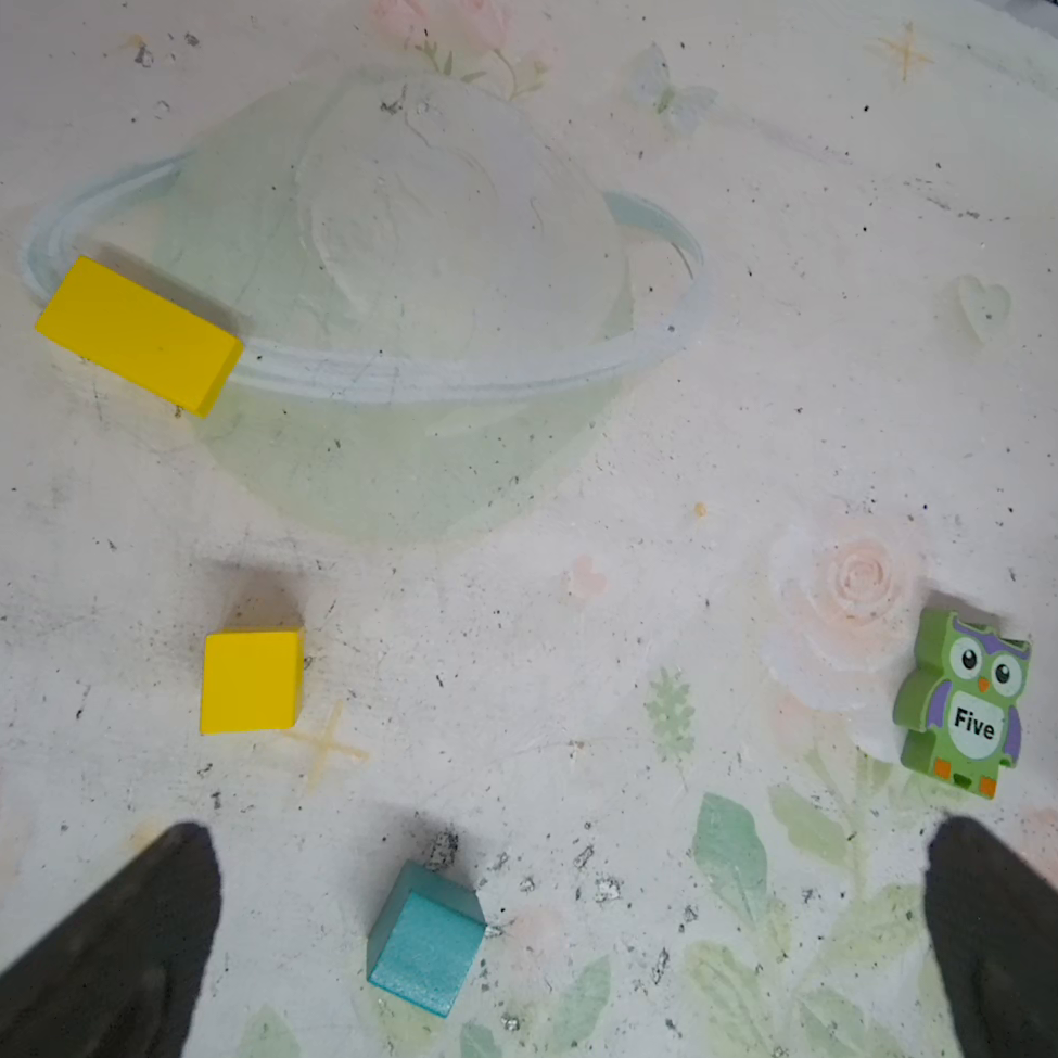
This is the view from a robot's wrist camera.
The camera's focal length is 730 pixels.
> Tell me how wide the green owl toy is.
I'd put it at 2.2 inches.
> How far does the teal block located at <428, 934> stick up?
It stands 1.2 inches high.
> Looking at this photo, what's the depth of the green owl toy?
12.9 inches, roughly.
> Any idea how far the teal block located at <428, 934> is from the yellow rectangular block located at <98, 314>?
Approximately 9.2 inches.
